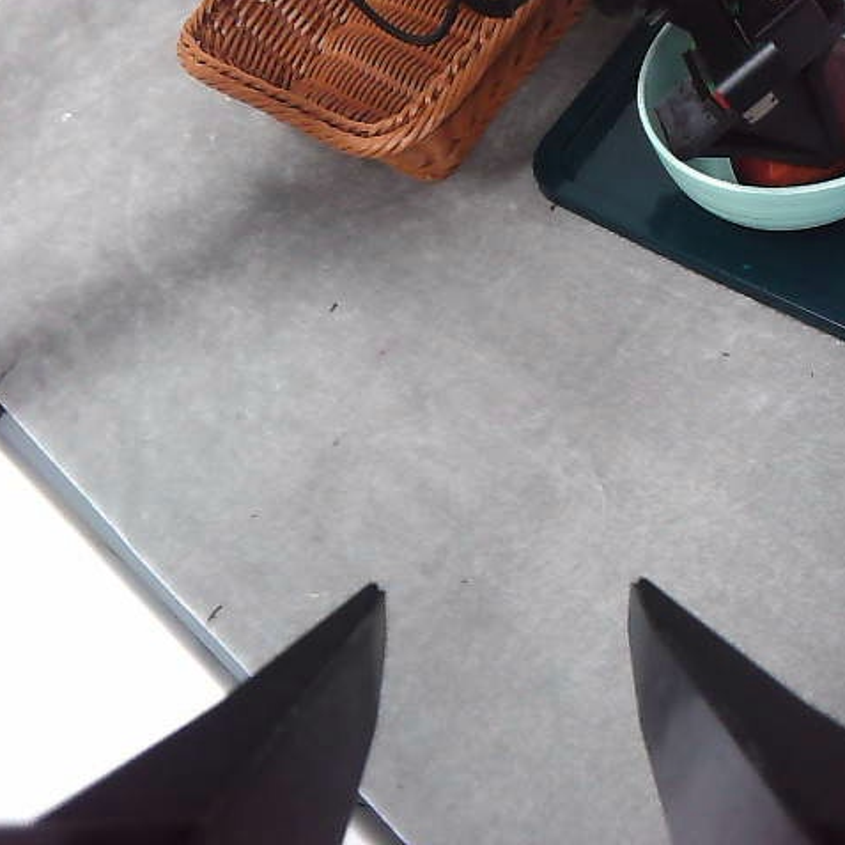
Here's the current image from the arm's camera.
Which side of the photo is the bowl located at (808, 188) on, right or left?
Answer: right
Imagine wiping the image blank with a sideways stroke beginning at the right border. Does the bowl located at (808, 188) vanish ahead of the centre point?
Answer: yes
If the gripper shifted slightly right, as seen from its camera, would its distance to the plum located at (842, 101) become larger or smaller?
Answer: smaller
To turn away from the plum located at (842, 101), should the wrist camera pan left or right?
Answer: left
